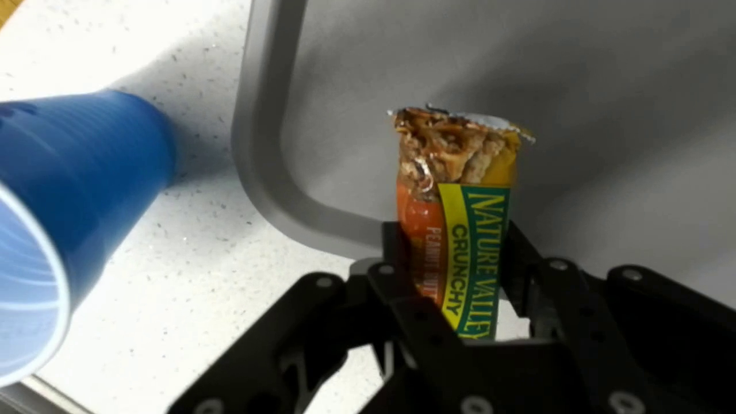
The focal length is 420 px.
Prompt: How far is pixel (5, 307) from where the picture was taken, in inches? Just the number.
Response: 6.3

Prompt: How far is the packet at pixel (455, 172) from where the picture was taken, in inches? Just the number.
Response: 5.6

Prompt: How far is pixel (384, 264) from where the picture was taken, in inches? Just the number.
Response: 5.2

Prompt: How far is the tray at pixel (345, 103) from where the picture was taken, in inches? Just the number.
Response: 8.2

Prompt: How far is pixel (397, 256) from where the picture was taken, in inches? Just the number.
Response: 5.5

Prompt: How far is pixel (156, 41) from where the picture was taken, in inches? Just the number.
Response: 7.9

